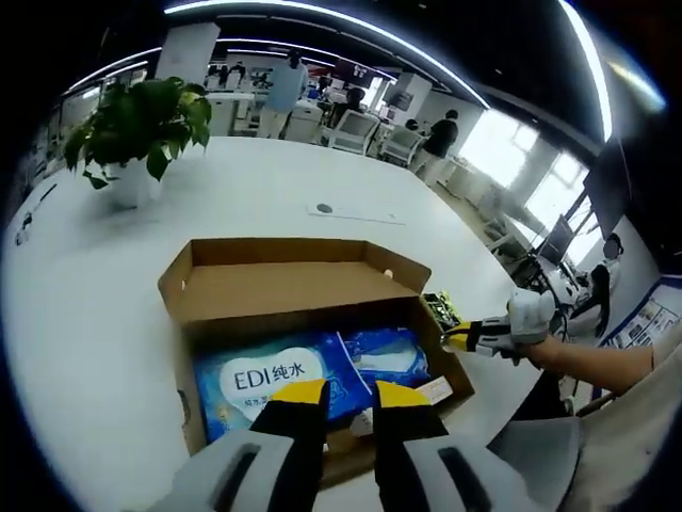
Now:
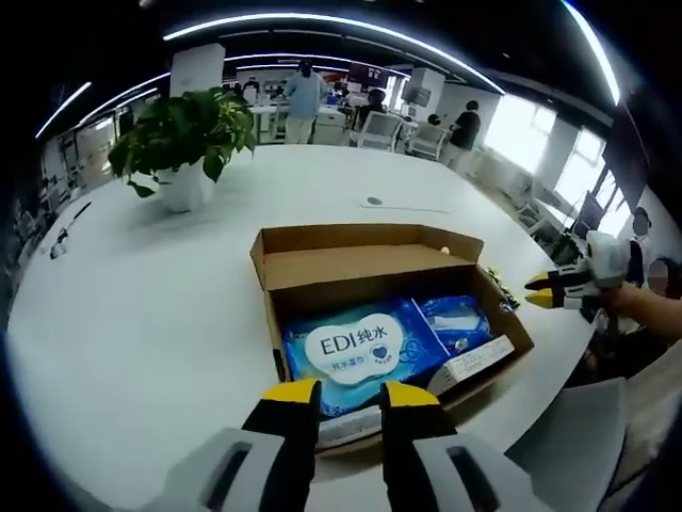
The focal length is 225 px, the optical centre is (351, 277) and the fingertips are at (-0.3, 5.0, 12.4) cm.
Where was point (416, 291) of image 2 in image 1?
[345, 322]
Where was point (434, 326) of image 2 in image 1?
[358, 366]
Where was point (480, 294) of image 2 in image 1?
[420, 328]
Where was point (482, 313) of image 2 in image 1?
[420, 349]
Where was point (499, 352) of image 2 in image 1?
[432, 397]
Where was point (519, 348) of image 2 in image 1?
[458, 392]
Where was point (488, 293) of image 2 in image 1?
[428, 329]
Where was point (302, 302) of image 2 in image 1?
[215, 333]
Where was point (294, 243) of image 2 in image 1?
[227, 257]
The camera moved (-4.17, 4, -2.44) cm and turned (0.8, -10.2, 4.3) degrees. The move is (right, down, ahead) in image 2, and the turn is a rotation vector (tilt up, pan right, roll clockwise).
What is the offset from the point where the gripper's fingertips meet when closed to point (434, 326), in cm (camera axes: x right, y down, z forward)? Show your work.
Match in image 1: (358, 366)
Lens distortion: small
Without the rotation = (358, 366) rotated by (-0.8, 10.2, -4.3) degrees = (406, 370)
Shift in y = 370 − 326 = 44 px
Pixels from centre = 370 − 277 = 93 px
Depth = (focal length × move down − pixels from centre × move ahead) / shift = (225 × 4 − 93 × (-2.44)) / 44 = (900 − (-226.92)) / 44 = 1126.92 / 44 = 25.6 cm
Right of the camera ≈ 10.1 cm
Down from the camera ≈ 6.0 cm
From the fingertips = (right, down, depth) − fingertips = (10.1, 6.0, 25.6) − (-0.3, 5.0, 12.4) = (10.4, 1.0, 13.2) cm
If I closed now, would that point be between the fingertips? no
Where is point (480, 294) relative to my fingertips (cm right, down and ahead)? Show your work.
Match in image 1: (420, 328)
Lens distortion: significant, but it mostly cancels in the depth
Without the rotation = (420, 328) rotated by (-0.8, 10.2, -4.3) degrees = (471, 328)
Shift in y = 328 − 294 = 34 px
Pixels from centre = 328 − 277 = 51 px
Depth = (focal length × move down − pixels from centre × move ahead) / shift = (225 × 4 − 51 × (-2.44)) / 34 = (900 − (-124.44)) / 34 = 1024.44 / 34 = 30.1 cm
Right of the camera ≈ 19.5 cm
Down from the camera ≈ 2.6 cm
From the fingertips = (right, down, depth) − fingertips = (19.5, 2.6, 30.1) − (-0.3, 5.0, 12.4) = (19.8, -2.4, 17.7) cm
If I closed now, would that point be between the fingertips? no
